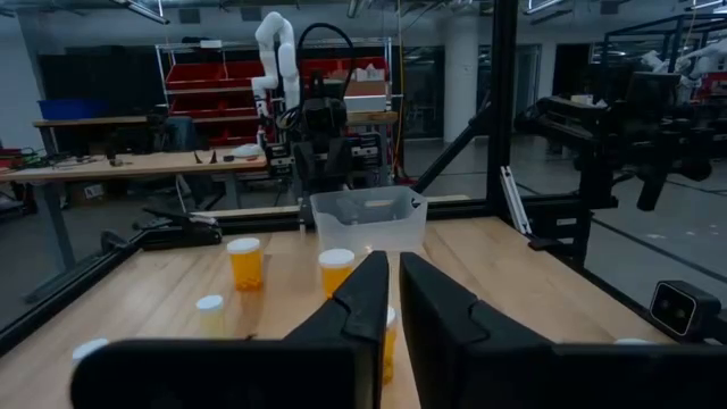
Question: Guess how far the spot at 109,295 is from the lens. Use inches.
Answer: 20.6 inches or so.

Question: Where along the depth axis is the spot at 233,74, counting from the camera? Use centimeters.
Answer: 440.3 centimeters or so.

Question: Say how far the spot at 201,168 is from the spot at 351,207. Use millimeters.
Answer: 1600 millimeters

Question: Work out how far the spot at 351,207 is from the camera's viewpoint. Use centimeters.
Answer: Roughly 74.3 centimeters from the viewpoint.

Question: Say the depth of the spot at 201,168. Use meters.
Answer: The spot at 201,168 sits about 2.054 meters away.

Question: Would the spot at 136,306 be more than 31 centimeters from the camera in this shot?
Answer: Yes

